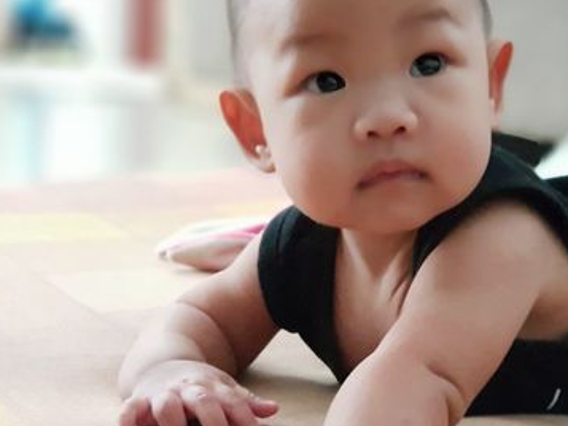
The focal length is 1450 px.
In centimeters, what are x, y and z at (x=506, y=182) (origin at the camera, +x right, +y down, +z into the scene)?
(12, -2, 81)

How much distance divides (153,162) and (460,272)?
184 centimetres

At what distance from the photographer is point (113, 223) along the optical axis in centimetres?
144

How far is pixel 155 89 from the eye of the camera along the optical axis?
3660 millimetres

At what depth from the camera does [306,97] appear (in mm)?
773

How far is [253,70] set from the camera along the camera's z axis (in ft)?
2.71

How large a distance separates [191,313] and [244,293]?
0.04 m

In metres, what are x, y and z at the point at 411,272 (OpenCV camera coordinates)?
(0.07, 0.03, 0.83)

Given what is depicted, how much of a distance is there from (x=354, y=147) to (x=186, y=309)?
0.74 feet

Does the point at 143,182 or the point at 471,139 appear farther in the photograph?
the point at 143,182

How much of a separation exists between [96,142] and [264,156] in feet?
6.53

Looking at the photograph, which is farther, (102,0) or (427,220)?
(102,0)

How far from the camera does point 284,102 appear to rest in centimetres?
79

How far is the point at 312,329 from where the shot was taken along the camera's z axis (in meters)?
0.91

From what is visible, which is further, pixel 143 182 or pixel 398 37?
pixel 143 182

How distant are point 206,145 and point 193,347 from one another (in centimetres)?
196

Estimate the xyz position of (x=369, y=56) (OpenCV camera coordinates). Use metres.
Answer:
(0.04, -0.08, 0.75)

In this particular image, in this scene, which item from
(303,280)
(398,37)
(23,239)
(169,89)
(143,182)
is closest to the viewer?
(398,37)

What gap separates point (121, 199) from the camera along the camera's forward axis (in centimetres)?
158

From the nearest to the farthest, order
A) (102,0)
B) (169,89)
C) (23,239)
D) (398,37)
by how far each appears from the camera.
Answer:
(398,37) → (23,239) → (169,89) → (102,0)

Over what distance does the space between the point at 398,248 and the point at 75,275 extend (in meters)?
0.44

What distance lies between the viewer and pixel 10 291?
44.8 inches

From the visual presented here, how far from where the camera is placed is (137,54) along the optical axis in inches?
165
